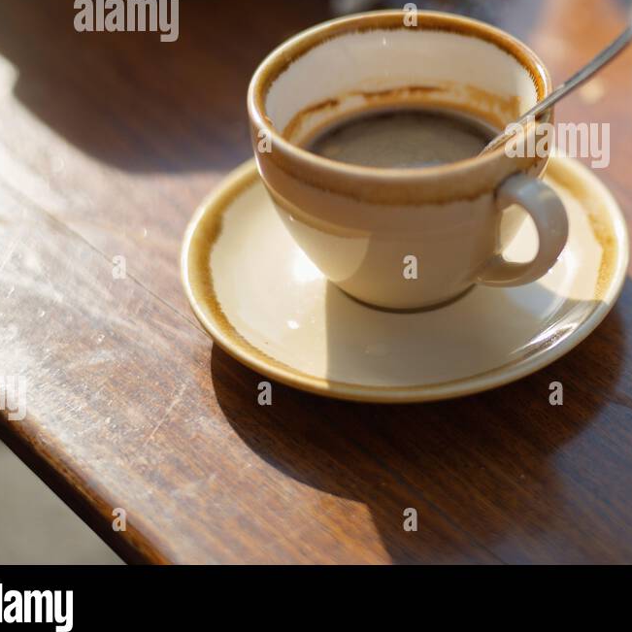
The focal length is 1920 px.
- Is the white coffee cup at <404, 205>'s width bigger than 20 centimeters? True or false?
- False
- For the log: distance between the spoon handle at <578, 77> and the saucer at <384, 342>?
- 11.0 centimeters
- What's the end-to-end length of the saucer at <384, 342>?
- 14.4 centimeters
